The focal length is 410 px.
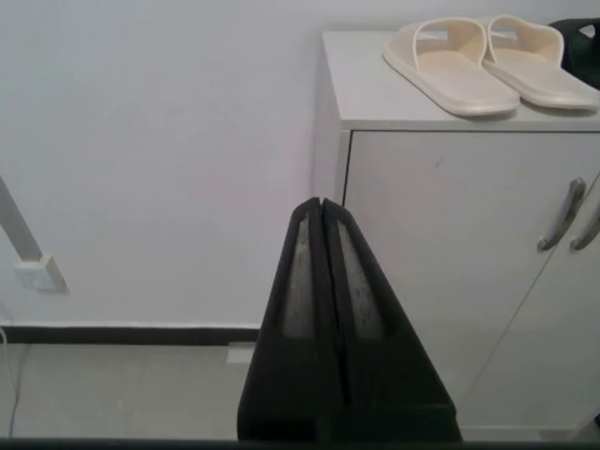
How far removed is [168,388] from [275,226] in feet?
1.466

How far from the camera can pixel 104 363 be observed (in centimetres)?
89.3

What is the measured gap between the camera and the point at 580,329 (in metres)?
0.533

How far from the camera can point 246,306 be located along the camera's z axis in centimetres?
87.5

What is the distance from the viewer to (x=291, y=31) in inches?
20.91

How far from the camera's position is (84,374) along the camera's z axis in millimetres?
873

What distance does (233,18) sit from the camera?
517mm

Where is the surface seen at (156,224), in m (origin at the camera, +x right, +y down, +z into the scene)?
(-0.256, -0.001, 0.716)

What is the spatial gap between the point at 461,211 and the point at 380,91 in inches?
5.35

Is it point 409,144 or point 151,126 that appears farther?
point 151,126

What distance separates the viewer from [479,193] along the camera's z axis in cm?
37.8

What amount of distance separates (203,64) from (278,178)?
206mm

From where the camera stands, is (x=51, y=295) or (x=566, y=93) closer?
(x=566, y=93)

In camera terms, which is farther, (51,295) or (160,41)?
(51,295)

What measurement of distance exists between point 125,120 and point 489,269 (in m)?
0.525

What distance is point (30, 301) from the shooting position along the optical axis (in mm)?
836

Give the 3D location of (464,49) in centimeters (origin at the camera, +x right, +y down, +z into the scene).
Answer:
(15.9, -17.1, 40.2)
